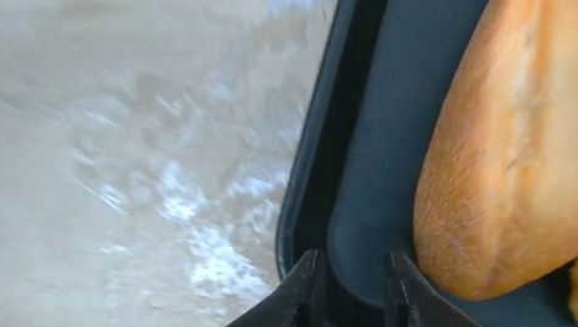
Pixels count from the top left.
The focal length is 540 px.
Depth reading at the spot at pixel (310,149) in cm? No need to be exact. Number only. 20
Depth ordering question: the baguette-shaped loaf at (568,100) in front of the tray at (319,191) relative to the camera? Yes
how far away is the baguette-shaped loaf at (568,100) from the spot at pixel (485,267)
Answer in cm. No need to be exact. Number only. 5
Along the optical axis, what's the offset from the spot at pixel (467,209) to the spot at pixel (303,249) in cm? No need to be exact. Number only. 4
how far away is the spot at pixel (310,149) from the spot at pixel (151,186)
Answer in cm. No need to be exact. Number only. 6
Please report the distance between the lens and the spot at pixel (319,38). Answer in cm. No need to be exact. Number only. 20
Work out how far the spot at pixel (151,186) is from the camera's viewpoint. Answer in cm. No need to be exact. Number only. 20
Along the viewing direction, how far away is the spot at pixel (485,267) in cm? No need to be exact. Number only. 15
